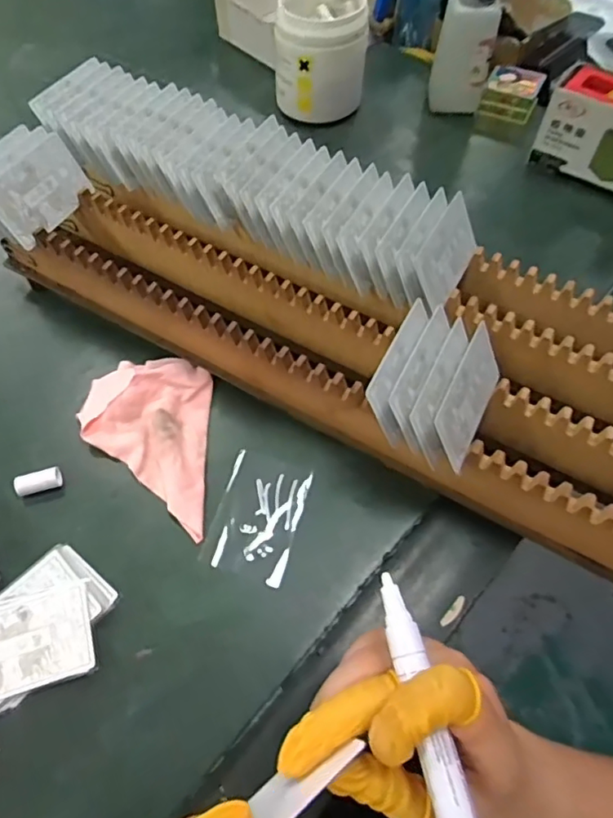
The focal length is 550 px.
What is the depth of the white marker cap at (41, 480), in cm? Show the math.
Opposite edges: (13, 489), (62, 476)
Actual size ≈ 3.6 cm
Apparent size = √((62 − 13)² + (489 − 476)²) = 51 px
Distance = focal length × actual size / apparent size = 550 × 3.6 / 51 = 38.8 cm
